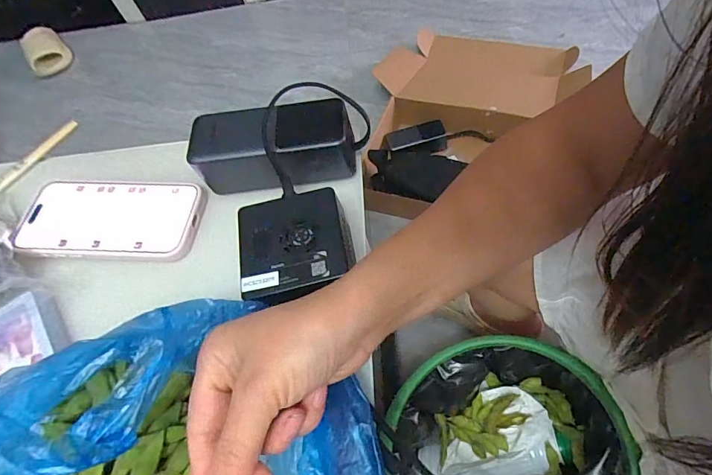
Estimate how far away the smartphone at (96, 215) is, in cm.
35.7
